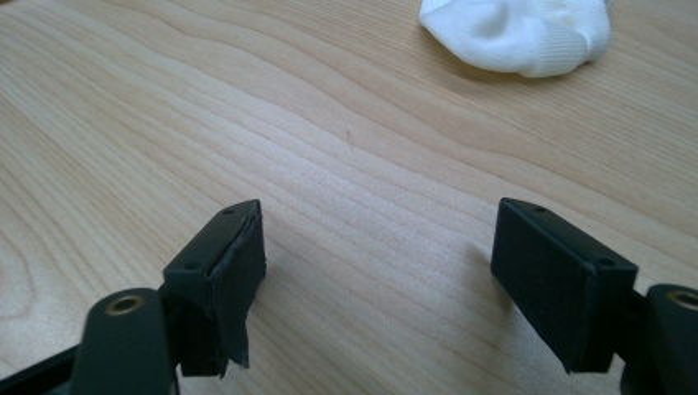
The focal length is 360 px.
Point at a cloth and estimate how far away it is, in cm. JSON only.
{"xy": [529, 37], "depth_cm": 13.5}
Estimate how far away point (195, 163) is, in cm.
12.7
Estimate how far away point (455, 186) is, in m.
0.121
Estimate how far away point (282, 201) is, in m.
0.119
